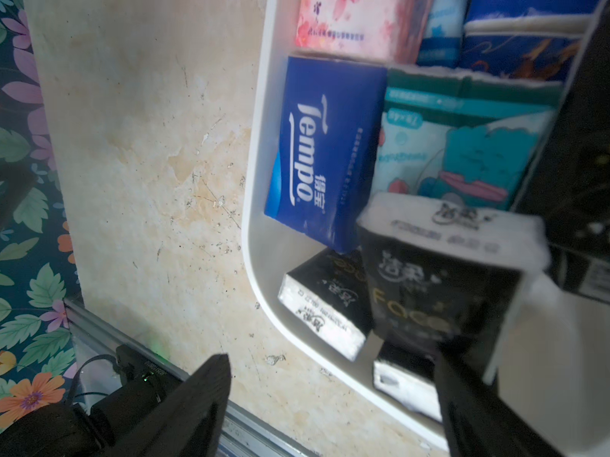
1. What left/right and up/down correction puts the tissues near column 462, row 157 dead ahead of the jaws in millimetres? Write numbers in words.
right: forty-three millimetres, then up: sixty-nine millimetres
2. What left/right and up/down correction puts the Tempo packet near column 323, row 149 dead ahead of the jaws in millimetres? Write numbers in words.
left: zero millimetres, then up: sixty-five millimetres
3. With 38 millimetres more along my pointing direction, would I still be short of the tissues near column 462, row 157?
no
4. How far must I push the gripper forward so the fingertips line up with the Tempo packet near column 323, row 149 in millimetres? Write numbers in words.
forty-eight millimetres
